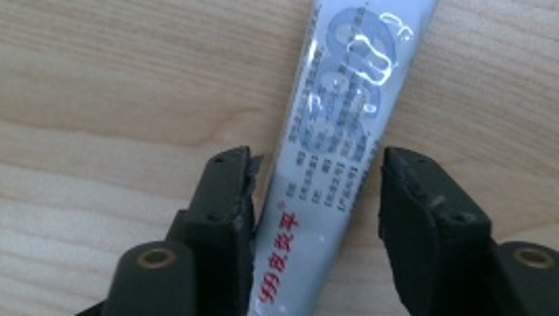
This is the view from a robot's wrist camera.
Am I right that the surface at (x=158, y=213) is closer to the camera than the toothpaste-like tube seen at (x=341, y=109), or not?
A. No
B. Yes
A
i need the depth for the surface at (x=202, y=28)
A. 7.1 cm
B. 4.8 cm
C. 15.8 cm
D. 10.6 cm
D
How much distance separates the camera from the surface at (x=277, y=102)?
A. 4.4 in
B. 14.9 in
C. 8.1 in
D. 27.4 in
A
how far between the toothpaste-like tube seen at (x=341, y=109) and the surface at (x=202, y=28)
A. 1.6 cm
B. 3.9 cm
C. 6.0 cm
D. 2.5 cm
B
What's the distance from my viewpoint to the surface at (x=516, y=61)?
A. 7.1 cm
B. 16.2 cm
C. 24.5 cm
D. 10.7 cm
D
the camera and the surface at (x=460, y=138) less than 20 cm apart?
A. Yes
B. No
A
